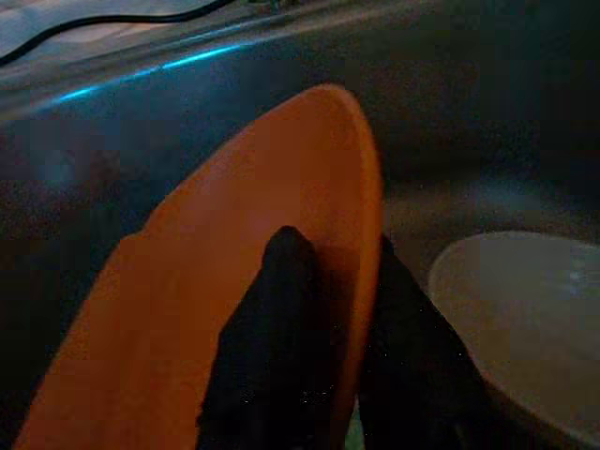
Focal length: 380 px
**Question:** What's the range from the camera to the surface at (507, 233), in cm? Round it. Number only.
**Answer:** 28

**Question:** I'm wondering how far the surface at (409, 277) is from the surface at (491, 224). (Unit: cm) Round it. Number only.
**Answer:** 26

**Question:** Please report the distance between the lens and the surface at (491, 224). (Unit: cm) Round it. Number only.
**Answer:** 30

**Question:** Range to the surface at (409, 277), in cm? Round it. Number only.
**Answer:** 7

